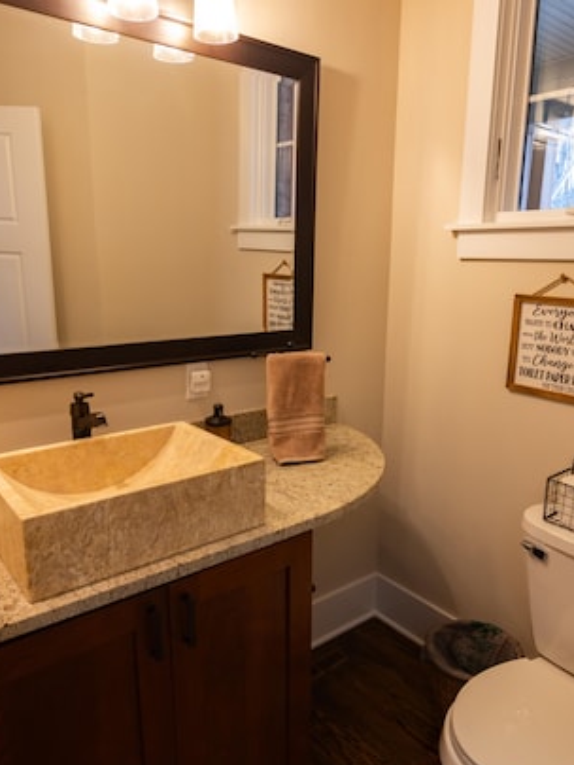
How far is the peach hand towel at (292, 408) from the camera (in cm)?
158.9
